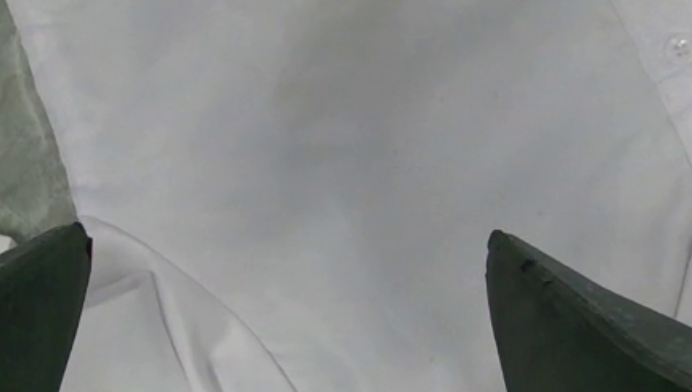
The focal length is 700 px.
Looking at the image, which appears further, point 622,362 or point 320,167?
point 320,167

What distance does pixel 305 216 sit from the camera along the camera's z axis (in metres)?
0.270

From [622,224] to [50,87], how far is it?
0.226m

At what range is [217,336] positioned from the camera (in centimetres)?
28.1

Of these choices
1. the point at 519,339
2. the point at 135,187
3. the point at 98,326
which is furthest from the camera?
the point at 135,187

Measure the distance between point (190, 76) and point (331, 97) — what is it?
0.056 metres

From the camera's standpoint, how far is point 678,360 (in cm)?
8.3

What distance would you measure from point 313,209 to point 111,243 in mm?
83

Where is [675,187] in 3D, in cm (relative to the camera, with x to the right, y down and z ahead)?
(11.9, -0.3, 25.5)

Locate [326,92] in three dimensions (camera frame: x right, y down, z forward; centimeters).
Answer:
(-0.8, -4.0, 26.7)

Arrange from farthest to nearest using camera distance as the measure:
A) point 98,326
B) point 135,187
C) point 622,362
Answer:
point 135,187, point 98,326, point 622,362

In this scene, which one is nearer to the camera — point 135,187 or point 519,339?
point 519,339

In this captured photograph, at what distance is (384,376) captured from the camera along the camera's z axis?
274mm

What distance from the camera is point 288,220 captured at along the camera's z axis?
0.271 meters

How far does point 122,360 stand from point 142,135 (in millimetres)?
87

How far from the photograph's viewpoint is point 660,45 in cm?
25.9

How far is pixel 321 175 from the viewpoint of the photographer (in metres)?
0.270

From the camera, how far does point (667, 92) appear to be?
26.3cm

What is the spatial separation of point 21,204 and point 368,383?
0.161 m

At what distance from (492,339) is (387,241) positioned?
54 mm

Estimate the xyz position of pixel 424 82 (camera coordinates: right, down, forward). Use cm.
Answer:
(3.0, -4.4, 26.6)

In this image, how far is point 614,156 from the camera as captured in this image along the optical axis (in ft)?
0.870
